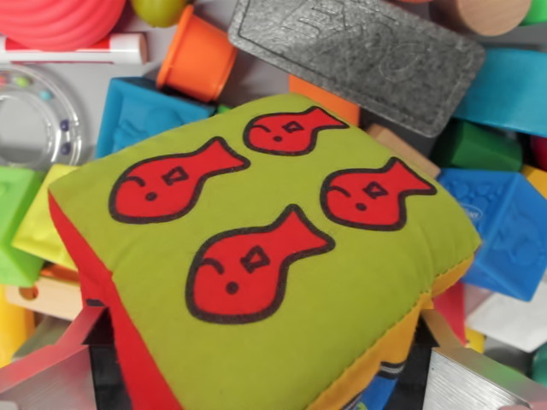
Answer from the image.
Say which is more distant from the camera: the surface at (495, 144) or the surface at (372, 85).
The surface at (495, 144).
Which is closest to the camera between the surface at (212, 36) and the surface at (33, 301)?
The surface at (212, 36).
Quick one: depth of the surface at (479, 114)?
About 26 cm.
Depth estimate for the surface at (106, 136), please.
About 24 cm.
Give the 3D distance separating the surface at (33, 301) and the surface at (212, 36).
About 21 cm.
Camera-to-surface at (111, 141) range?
About 25 cm.
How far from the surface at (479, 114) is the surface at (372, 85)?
About 8 cm.
